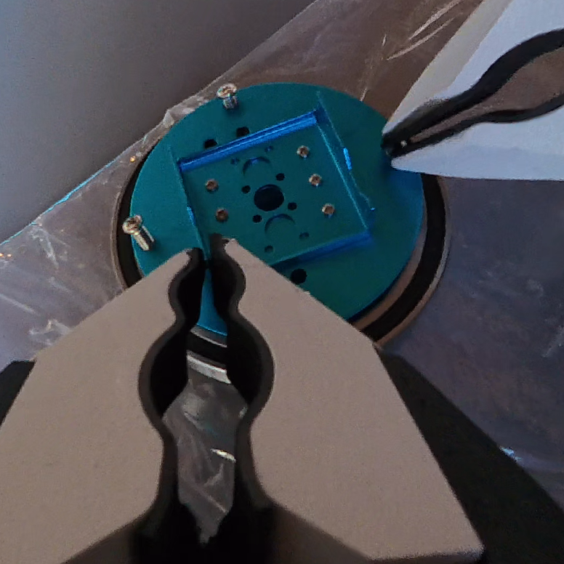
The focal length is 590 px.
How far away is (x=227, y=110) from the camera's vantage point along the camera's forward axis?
174mm

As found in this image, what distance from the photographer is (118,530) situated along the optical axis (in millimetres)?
65

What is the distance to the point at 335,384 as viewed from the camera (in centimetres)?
9.2

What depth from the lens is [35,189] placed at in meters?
0.191

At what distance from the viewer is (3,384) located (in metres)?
0.085

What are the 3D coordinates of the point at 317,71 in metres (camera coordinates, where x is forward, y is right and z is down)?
(0.207, 0.010, -0.071)

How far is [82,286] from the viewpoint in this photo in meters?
0.176

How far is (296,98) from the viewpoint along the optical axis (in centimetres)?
17.3

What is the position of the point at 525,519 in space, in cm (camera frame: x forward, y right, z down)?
(7.3, 2.8, 2.9)

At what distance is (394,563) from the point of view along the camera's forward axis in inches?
2.60

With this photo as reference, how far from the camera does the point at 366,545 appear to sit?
6.8cm
